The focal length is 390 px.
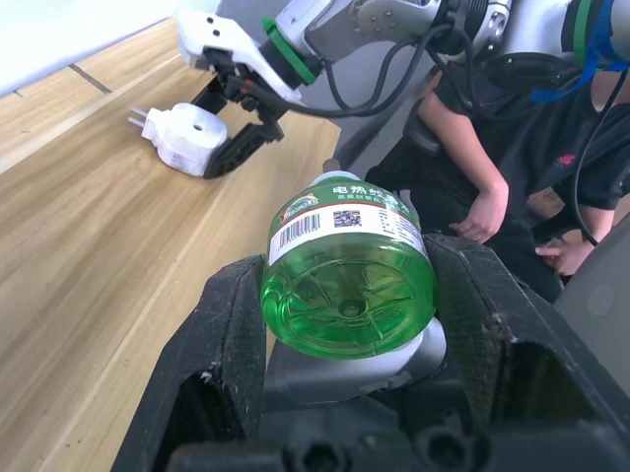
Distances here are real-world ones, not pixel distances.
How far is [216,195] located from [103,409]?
0.193m

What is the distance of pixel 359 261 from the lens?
8.8 centimetres

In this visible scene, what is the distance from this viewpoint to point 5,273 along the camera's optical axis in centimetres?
22.3

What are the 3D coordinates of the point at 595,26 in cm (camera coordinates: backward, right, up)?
(-25.1, 18.5, 13.9)

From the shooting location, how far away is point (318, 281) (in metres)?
0.091

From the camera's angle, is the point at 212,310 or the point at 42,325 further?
the point at 42,325

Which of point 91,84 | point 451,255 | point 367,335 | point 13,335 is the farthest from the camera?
point 91,84

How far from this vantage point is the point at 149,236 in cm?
28.9

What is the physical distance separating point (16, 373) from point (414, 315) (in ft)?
0.704

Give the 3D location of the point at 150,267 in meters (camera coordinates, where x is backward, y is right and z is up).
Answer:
(-0.274, -0.117, -0.022)

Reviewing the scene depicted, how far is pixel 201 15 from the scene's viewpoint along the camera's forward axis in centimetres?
28.9

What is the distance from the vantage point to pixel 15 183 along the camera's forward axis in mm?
254

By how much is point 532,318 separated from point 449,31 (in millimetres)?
285

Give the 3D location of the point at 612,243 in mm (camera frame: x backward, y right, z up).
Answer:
(-251, 196, -5)

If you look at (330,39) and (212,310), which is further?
(330,39)

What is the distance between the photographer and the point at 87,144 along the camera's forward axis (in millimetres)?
305

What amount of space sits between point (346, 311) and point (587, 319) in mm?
206

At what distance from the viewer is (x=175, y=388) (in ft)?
0.191

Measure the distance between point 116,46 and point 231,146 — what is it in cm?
18.9

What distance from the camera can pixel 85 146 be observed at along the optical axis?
0.302m

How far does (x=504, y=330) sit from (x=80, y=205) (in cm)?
29.0

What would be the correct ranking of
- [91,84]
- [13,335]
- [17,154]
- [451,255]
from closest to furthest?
[451,255] < [13,335] < [17,154] < [91,84]

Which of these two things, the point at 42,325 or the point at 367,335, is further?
the point at 42,325
